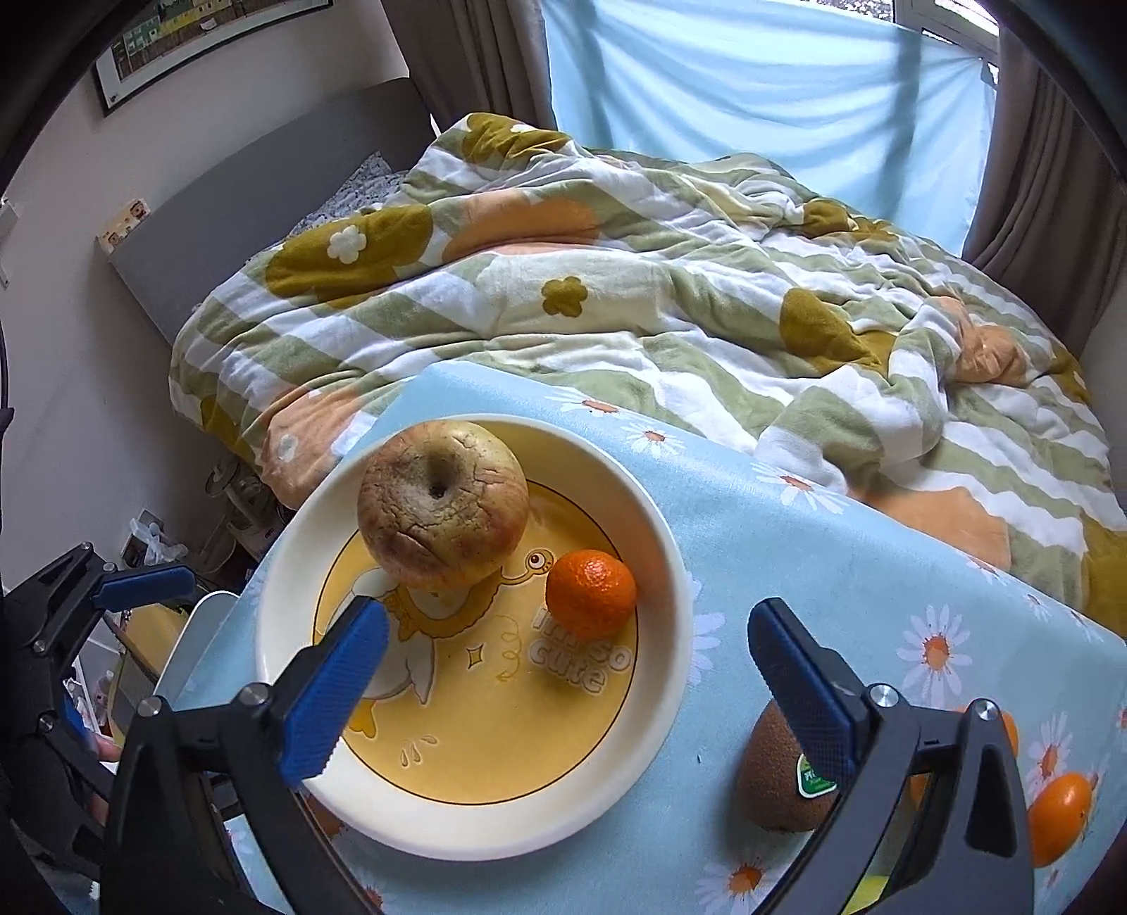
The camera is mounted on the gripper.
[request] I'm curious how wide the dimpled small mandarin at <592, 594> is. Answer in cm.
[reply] Around 3.6 cm across.
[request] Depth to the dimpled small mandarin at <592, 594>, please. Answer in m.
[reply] I'd estimate 0.156 m.
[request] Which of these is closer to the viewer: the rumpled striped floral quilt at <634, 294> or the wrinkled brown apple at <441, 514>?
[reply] The wrinkled brown apple is in front.
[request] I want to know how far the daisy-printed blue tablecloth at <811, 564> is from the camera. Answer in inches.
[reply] Roughly 7.2 in.
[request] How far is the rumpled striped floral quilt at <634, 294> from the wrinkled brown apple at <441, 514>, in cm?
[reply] The distance is about 49.0 cm.
